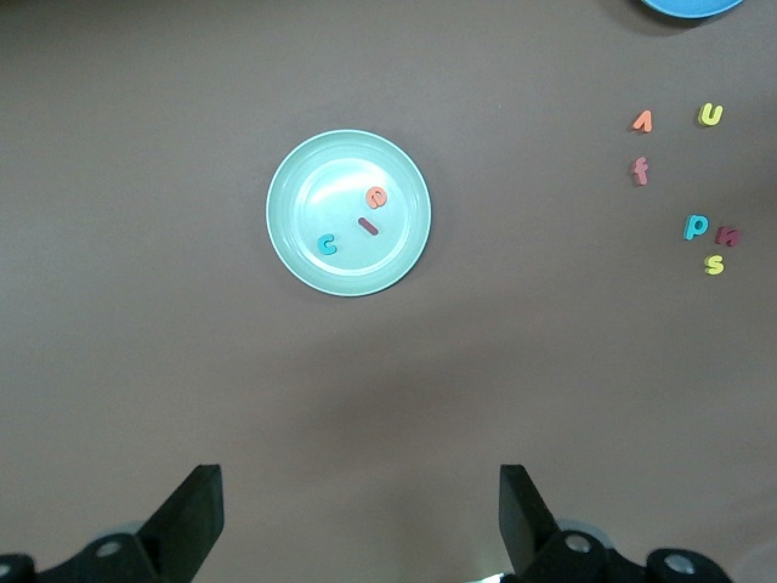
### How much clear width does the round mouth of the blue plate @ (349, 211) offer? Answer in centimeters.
18.6

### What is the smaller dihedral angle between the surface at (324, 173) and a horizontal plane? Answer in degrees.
5

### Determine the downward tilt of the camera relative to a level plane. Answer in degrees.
82

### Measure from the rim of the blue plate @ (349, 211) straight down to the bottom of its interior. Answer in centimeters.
1.9

